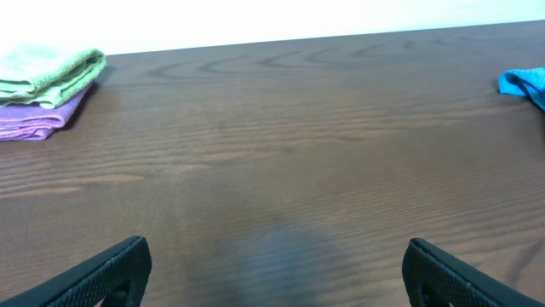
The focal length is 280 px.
the lime-green cloth at (46, 72) L/R of the jaws: left
fingertips → the purple cloth at (29, 122): 398 mm
jaw tips to the lime-green cloth at (46, 72) forward along the approach axis: 285 mm
the lime-green cloth at (46, 72) up/down offset (gripper frame): 12 mm up
